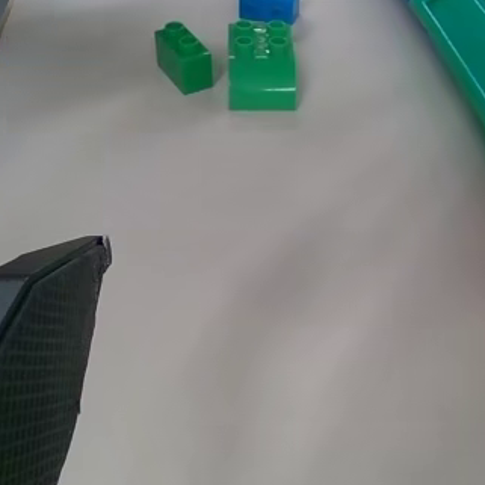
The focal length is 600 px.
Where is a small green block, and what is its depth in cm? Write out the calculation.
Position in the image: (183, 58)
Edges: (159, 31), (209, 86)
Apparent span = sqrt((209 - 159)^2 + (86 - 31)^2) = 74 px
Real span ≈ 3.6 cm
Distance = focal length * real span / apparent span = 600 * 3.6 / 74 = 29.2 cm
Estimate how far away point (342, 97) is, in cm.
28.2
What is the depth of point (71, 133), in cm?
25.2
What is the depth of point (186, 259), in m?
0.21
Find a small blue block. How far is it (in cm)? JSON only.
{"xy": [263, 2], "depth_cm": 32.5}
